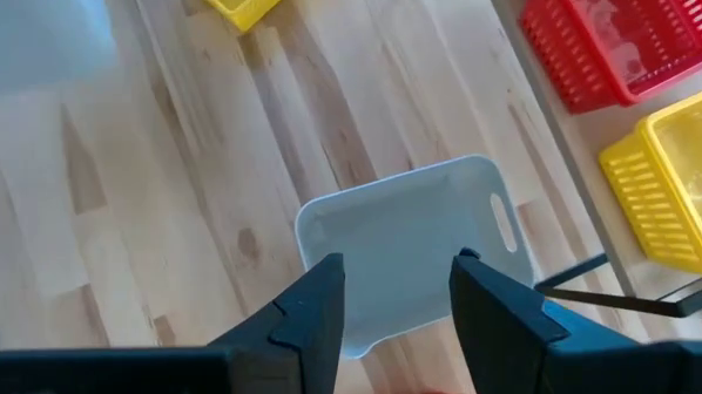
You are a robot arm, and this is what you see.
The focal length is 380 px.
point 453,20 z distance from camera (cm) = 46.1
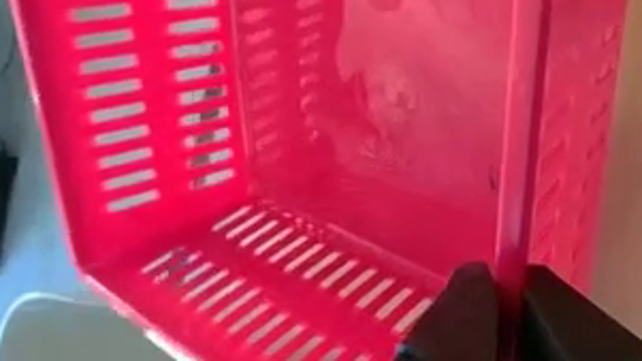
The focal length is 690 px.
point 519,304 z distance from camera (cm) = 9.1
